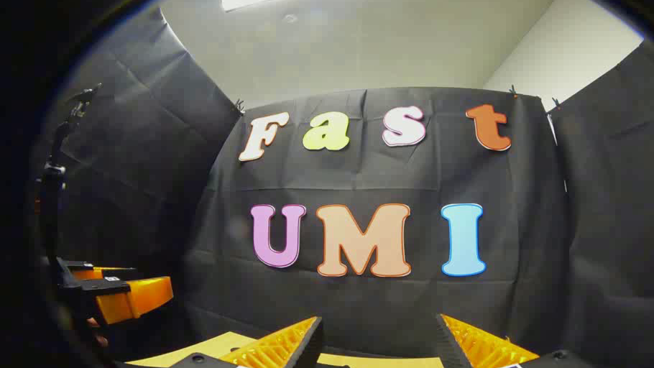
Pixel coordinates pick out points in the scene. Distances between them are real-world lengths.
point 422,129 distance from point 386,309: 847 mm
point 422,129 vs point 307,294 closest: point 307,294
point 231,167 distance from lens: 1241 mm
